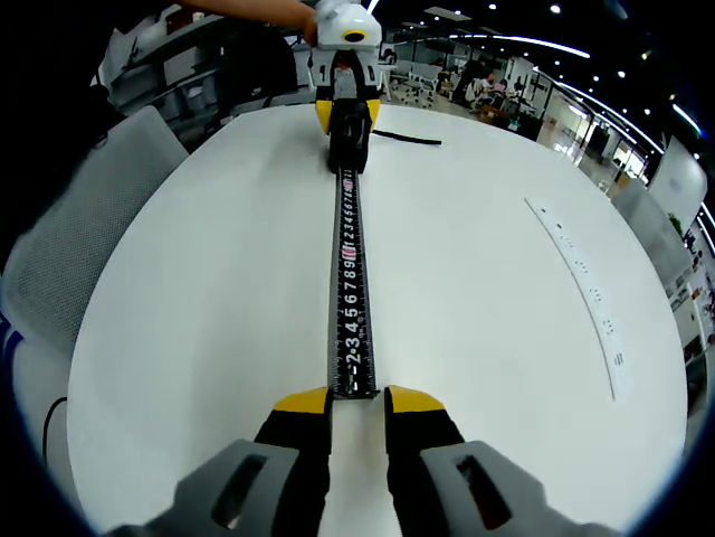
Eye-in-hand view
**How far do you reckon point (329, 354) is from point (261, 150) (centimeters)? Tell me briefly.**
The direct distance between point (329, 354) and point (261, 150) works out to 33.1 centimeters.

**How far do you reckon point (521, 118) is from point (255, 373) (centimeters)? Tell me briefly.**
The direct distance between point (521, 118) and point (255, 373) works out to 524.7 centimeters.

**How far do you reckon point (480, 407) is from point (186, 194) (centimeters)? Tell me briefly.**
The direct distance between point (480, 407) and point (186, 194) works out to 39.6 centimeters.

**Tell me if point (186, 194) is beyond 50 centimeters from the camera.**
No

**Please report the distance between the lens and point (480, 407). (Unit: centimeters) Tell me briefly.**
Point (480, 407) is at a depth of 12.5 centimeters.

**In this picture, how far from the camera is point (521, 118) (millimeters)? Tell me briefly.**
Measured from the camera, point (521, 118) is 2974 millimeters away.

